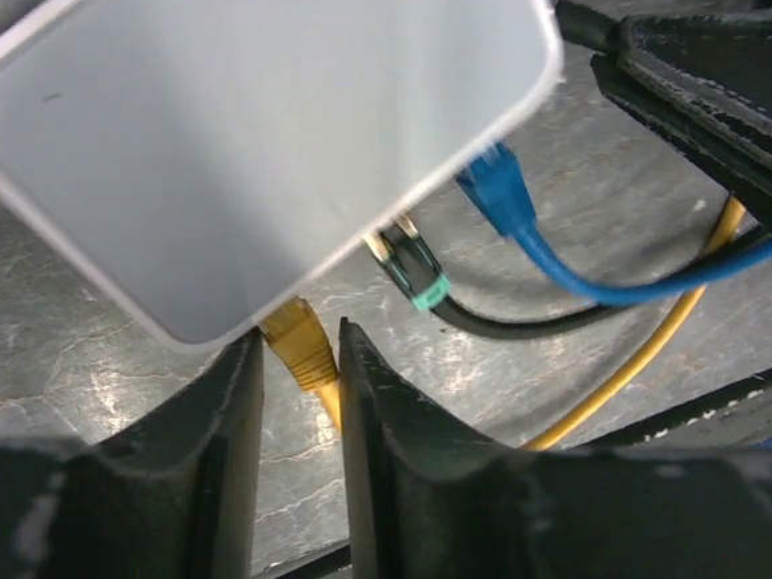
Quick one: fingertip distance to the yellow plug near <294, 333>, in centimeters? About 1.3 centimeters straight-line.
